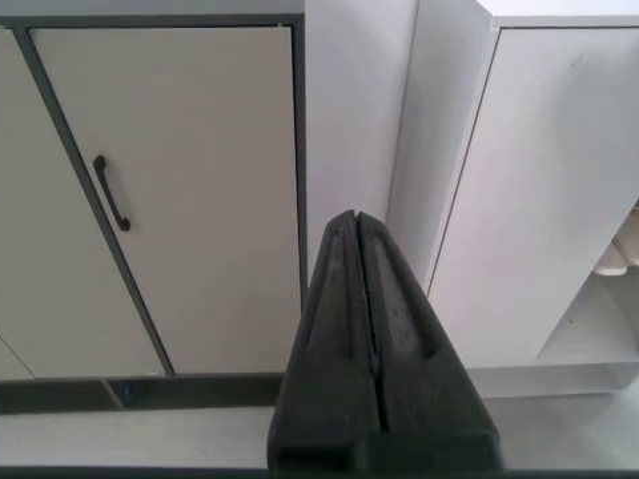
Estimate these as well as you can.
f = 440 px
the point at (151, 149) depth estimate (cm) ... 44
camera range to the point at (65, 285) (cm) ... 59
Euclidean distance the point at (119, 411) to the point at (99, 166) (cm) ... 60
